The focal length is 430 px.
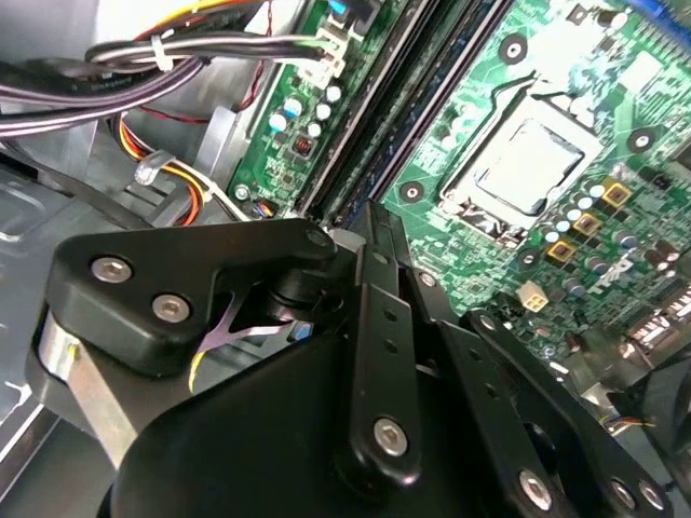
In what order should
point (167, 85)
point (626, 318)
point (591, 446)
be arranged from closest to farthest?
point (591, 446) < point (167, 85) < point (626, 318)

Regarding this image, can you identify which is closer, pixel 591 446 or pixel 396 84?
pixel 591 446

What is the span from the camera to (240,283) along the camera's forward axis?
99mm

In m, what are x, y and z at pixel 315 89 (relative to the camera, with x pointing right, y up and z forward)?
(-0.012, 0.071, 0.183)

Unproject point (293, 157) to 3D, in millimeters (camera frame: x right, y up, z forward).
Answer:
(-25, 47, 206)

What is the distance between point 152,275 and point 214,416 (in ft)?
0.097

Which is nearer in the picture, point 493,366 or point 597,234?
point 493,366

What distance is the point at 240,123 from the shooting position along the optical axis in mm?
208

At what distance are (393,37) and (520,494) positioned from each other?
0.162 m

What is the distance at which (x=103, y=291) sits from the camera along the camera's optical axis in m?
0.069

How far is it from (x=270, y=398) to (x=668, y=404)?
0.205m

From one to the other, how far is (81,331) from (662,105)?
0.230 m

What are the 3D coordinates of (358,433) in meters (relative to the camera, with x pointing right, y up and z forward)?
(0.002, -0.026, 0.062)

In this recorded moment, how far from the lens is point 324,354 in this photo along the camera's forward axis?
0.085m

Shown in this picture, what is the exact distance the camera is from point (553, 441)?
0.097m

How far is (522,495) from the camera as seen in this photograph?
63 mm

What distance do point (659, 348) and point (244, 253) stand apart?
25.7 centimetres

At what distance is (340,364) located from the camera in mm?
84

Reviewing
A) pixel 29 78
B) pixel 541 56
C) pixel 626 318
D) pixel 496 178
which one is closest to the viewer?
pixel 29 78

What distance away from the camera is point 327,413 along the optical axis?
0.236 feet

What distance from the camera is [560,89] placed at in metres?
0.184

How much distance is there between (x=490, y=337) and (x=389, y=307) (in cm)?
3.7

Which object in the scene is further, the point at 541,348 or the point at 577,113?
the point at 541,348
